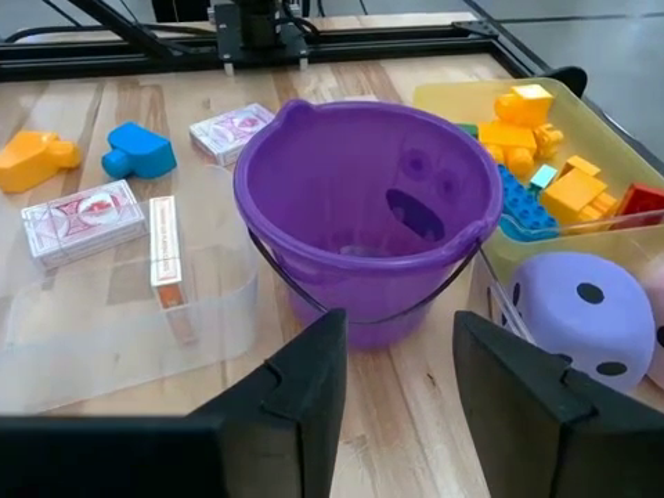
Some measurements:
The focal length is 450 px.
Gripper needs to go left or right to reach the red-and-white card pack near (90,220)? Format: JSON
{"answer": "left"}
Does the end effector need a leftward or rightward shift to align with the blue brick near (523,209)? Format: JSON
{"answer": "right"}
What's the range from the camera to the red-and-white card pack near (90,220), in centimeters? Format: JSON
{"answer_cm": 39.8}
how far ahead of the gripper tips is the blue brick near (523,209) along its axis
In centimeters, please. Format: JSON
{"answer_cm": 29.0}
